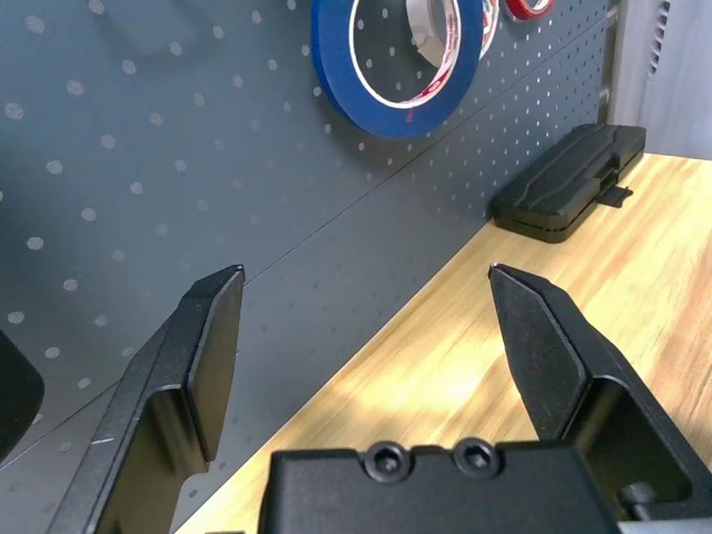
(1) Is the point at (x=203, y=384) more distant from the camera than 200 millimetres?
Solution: Nope
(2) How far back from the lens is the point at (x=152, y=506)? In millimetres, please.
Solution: Close to 76 millimetres.
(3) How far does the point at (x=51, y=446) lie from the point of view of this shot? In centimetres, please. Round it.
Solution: It's roughly 20 centimetres from the lens.
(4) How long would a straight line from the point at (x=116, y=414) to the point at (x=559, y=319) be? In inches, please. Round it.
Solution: I'd say 3 inches.
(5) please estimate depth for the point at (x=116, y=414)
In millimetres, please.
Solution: About 72 millimetres from the camera.
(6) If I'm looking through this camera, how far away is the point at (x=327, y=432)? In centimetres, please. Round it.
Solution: Roughly 33 centimetres.
